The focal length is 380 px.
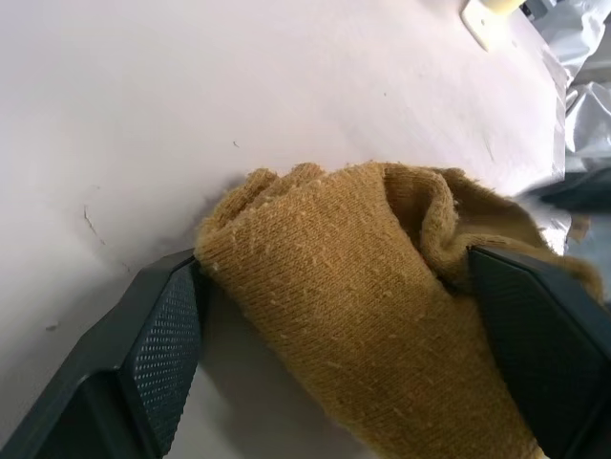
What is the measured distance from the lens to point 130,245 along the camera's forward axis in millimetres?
85

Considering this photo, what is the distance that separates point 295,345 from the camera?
0.081m

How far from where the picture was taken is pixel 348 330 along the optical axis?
0.082 m

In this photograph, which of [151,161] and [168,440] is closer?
[168,440]

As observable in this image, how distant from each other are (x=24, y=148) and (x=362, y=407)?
0.091 metres

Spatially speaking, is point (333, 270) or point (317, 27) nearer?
point (333, 270)

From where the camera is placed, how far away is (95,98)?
9.4cm

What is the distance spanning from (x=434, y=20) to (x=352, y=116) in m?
0.146

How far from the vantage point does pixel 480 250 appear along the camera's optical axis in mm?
97

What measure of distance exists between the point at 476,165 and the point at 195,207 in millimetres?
164

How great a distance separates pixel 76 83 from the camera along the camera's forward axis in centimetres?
9.2

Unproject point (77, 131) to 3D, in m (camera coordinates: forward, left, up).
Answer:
(0.088, 0.054, 0.024)

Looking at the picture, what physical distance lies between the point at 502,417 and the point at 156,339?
72 millimetres

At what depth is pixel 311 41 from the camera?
6.11 inches

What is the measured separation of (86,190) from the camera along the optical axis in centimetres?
8.5

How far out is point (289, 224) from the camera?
3.27 inches

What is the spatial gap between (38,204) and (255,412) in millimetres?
65

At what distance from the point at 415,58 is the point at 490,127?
0.224ft

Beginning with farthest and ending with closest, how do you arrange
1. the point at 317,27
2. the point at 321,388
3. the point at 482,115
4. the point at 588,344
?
the point at 482,115 > the point at 317,27 > the point at 321,388 > the point at 588,344

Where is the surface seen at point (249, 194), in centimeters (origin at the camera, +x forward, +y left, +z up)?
(10.2, 1.5, 1.0)

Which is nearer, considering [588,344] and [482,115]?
[588,344]

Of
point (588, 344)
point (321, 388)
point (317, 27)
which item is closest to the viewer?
point (588, 344)

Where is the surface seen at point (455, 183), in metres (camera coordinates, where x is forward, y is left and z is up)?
(0.125, -0.049, 0.016)
